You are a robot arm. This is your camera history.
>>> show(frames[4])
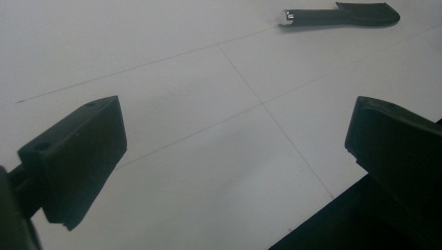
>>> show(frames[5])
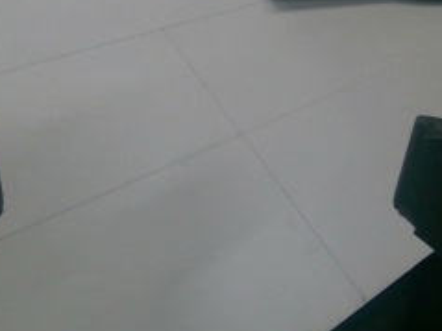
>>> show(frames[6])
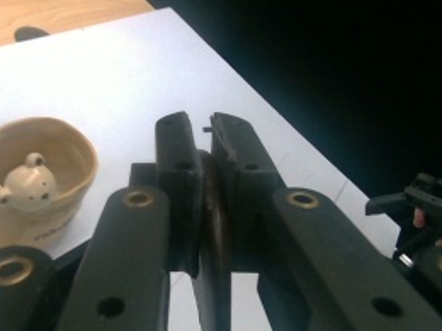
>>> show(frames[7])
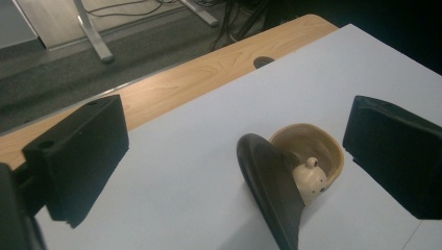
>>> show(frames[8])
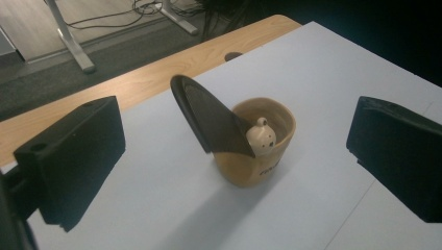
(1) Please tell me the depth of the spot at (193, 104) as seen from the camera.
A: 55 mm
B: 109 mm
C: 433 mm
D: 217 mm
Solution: B
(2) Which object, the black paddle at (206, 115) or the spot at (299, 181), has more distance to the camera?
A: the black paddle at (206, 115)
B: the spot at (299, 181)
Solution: B
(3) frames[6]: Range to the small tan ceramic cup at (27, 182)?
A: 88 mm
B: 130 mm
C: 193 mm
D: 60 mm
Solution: C
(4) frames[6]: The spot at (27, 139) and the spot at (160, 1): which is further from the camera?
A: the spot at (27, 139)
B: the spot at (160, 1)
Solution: B
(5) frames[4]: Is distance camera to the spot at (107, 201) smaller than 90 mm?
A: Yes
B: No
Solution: B
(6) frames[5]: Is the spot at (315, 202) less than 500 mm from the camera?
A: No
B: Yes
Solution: B
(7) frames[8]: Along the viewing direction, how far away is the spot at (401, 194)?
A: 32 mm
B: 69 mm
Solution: B
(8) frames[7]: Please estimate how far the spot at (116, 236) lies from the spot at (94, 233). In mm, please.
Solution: 21 mm.
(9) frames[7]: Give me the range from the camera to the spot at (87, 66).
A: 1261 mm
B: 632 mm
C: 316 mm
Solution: A
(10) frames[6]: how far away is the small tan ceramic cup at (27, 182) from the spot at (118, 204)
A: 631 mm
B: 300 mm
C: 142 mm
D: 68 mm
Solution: C
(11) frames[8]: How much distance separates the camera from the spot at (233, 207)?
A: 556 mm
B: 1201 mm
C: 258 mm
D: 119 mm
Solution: C
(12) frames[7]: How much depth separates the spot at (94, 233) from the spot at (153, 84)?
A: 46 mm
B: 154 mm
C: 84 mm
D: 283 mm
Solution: B
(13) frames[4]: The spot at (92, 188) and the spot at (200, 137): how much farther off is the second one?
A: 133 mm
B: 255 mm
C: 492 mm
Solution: A
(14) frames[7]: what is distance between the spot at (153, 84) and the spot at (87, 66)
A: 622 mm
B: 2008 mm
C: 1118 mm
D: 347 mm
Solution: C
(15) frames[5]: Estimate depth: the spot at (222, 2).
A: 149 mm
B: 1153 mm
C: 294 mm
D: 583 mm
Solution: C
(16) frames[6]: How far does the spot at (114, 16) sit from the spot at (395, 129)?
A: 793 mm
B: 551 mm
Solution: B
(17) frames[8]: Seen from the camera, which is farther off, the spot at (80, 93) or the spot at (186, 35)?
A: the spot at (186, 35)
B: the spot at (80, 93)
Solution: A
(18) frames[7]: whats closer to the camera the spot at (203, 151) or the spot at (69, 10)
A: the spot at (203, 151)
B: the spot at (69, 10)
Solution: A
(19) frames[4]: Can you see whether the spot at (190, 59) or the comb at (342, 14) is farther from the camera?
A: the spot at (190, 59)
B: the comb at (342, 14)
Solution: B
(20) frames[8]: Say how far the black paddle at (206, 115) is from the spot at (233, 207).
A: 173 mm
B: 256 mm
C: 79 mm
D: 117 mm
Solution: A
